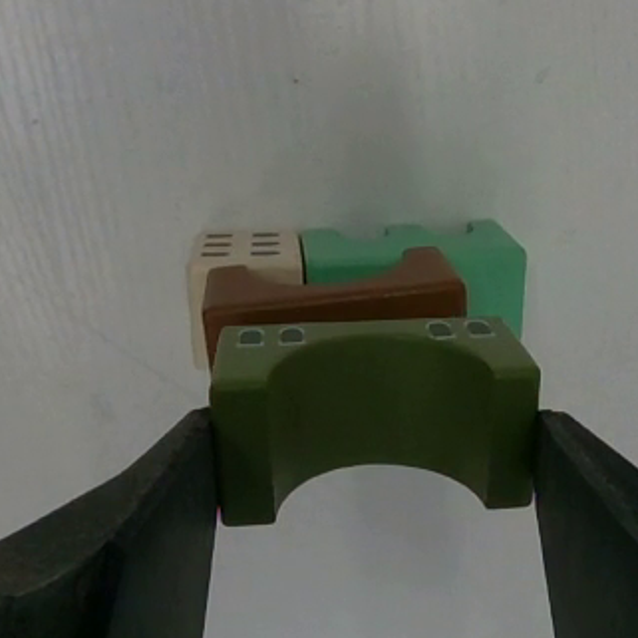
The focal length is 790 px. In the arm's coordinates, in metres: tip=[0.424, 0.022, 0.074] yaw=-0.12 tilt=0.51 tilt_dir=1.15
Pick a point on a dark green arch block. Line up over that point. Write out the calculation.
Dark green arch block: pixel (430, 394)
Going straight down, the gripper lands at: (383, 397)
Error right in the picture ~ 0.008 m
Error up in the picture ~ 0.000 m
Picture right, in the arm's axes = (cos(yaw), sin(yaw)) = (cos(-0.12), sin(-0.12)) = (0.993, -0.120)
Picture up, in the arm's axes = (-sin(yaw), cos(yaw)) = (0.120, 0.993)
Move = error right * picture right + error up * picture up = 0.008 * (0.993, -0.120) + 0.000 * (0.120, 0.993) = (0.008, -0.001) m
New position = tip + move = (0.424, 0.022) + (0.008, -0.001) = (0.432, 0.021) m
Length of the move = sqrt(0.008**2 + (-0.001)**2) = 0.008 m
Lined up to begin with (within 0.02 m)? 0.008 < 0.02, so yes
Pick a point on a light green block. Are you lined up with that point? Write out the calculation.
Light green block: pixel (483, 253)
Going straight down, the gripper lands at: (383, 397)
Error right in the picture ~ 0.036 m
Error up in the picture ~ 0.006 m
Picture right, in the arm's axes = (cos(yaw), sin(yaw)) = (cos(-0.12), sin(-0.12)) = (0.993, -0.120)
Picture up, in the arm's axes = (-sin(yaw), cos(yaw)) = (0.120, 0.993)
Move = error right * picture right + error up * picture up = 0.036 * (0.993, -0.120) + 0.006 * (0.120, 0.993) = (0.036, 0.002) m
New position = tip + move = (0.424, 0.022) + (0.036, 0.002) = (0.460, 0.024) m
Length of the move = sqrt(0.036**2 + 0.002**2) = 0.036 m
Lined up (within 0.02 m)? 0.036 >= 0.02, so no
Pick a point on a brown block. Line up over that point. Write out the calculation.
Brown block: pixel (422, 285)
Going straight down, the gripper lands at: (383, 397)
Error right in the picture ~ 0.014 m
Error up in the picture ~ 0.008 m
Picture right, in the arm's axes = (cos(yaw), sin(yaw)) = (cos(-0.12), sin(-0.12)) = (0.993, -0.120)
Picture up, in the arm's axes = (-sin(yaw), cos(yaw)) = (0.120, 0.993)
Move = error right * picture right + error up * picture up = 0.014 * (0.993, -0.120) + 0.008 * (0.120, 0.993) = (0.015, 0.006) m
New position = tip + move = (0.424, 0.022) + (0.015, 0.006) = (0.439, 0.028) m
Length of the move = sqrt(0.015**2 + 0.006**2) = 0.016 m
Lined up to begin with (within 0.02 m)? 0.016 < 0.02, so yes
